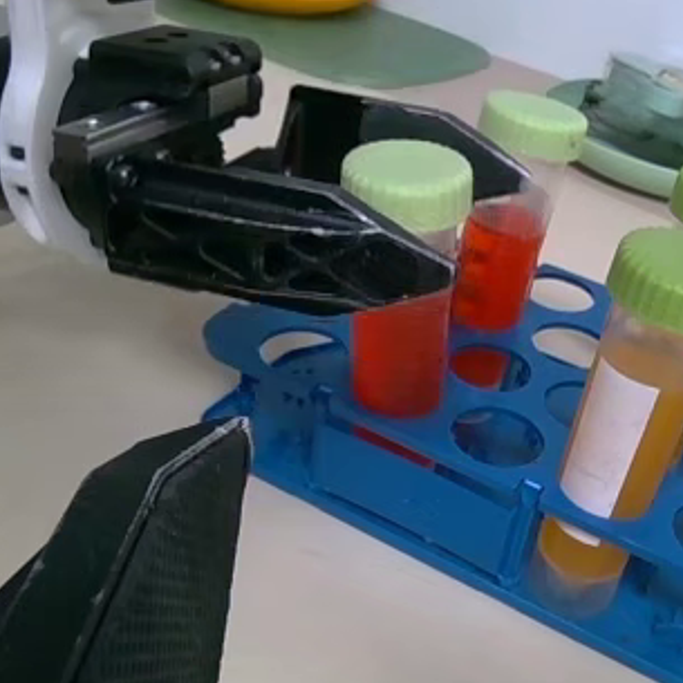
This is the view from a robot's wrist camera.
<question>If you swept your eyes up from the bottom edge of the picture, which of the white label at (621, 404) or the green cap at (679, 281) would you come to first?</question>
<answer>the white label</answer>
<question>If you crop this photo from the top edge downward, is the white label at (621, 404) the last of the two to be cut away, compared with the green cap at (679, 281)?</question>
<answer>yes</answer>
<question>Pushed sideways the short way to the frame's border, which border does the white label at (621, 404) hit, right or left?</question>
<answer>right</answer>
